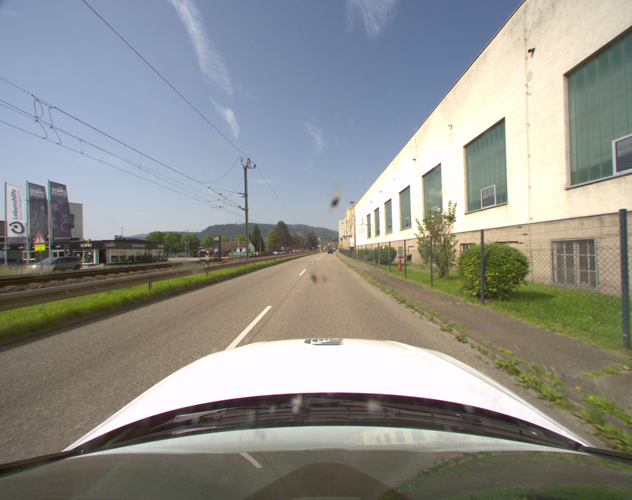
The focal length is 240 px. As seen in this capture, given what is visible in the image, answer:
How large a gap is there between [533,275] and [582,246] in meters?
2.16

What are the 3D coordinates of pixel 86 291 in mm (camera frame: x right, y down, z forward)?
(-5672, 1027, 5740)

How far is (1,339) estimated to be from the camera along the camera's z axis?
384 centimetres

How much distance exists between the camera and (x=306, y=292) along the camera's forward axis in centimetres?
865

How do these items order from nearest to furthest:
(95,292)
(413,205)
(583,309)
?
(583,309), (95,292), (413,205)

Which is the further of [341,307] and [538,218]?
[538,218]

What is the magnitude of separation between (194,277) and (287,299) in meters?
6.02

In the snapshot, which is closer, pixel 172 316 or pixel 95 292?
pixel 172 316

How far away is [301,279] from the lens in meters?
12.4

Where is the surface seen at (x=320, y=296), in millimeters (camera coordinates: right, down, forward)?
(12, 1558, 7787)

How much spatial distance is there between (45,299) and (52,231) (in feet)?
91.9

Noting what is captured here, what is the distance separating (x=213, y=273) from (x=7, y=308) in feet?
29.0

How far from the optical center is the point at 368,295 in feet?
26.0

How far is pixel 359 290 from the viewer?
8.96 m

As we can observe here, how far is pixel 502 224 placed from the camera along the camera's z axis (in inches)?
438

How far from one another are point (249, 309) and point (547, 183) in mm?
11490

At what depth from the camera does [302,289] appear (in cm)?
924

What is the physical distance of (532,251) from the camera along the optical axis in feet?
31.5

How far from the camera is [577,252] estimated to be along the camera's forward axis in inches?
316

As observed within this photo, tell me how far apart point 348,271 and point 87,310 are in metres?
13.1

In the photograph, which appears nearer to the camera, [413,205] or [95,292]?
[95,292]

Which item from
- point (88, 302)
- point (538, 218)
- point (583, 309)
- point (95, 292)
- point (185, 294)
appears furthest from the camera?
point (538, 218)

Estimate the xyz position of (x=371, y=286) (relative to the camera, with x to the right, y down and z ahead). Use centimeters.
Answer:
(218, 157, 1002)
